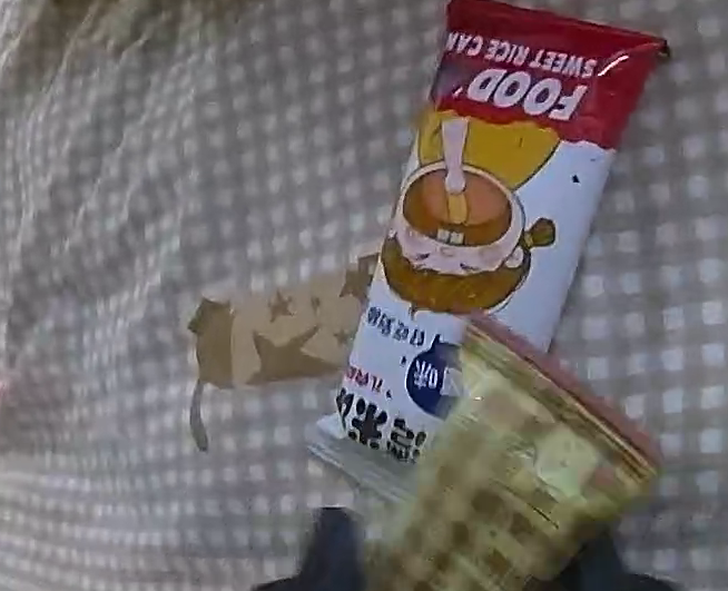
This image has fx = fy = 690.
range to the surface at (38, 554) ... 19.2 centimeters
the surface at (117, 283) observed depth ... 18.4 centimeters
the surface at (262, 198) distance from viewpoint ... 15.8 centimeters
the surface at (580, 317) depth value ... 11.6 centimeters
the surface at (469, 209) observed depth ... 11.6 centimeters
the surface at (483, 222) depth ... 11.5 centimeters
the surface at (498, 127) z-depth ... 11.4 centimeters
